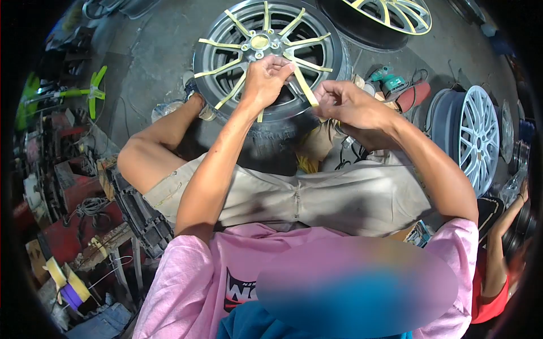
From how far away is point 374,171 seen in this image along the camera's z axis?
0.298 meters

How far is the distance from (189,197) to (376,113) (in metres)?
0.319

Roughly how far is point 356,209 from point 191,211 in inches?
11.46

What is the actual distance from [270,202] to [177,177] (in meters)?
0.209

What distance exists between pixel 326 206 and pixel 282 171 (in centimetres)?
42.0

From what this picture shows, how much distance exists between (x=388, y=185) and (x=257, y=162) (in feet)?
1.754

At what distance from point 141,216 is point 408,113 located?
126.5 centimetres

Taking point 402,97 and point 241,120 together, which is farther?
point 402,97

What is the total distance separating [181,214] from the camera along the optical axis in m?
0.259

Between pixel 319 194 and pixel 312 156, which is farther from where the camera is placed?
pixel 312 156

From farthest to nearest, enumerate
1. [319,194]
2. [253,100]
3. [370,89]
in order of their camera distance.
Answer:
[370,89] > [319,194] > [253,100]

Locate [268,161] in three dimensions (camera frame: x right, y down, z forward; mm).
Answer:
(-30, -62, 712)

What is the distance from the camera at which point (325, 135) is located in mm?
631

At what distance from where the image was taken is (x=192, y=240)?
0.216 m

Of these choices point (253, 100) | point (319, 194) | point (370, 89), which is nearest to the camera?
point (253, 100)

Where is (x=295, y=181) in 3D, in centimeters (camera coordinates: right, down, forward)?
(4.0, 1.1, 36.4)

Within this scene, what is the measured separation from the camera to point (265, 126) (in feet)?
1.764

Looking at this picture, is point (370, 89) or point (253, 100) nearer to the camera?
point (253, 100)

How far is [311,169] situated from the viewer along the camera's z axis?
2.230 ft

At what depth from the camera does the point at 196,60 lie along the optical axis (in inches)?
16.01

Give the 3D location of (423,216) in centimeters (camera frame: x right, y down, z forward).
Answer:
(29.9, 8.1, 25.2)

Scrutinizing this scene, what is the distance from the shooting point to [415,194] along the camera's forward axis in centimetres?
24.7

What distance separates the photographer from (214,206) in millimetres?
283
